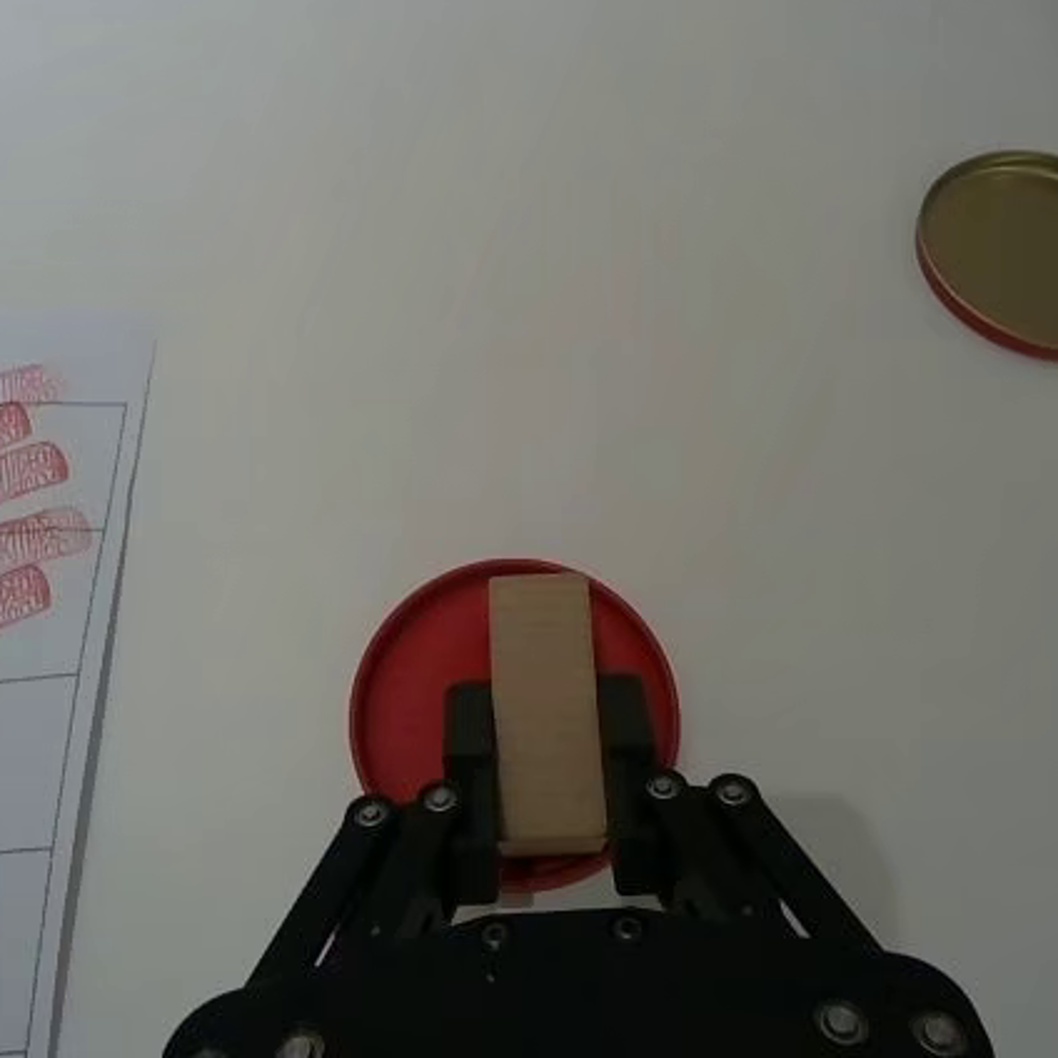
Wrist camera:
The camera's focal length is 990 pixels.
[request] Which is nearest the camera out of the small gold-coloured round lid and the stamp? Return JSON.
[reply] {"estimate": "stamp"}
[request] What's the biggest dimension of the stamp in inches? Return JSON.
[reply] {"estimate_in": 2}
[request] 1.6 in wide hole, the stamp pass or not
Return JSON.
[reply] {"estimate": true}
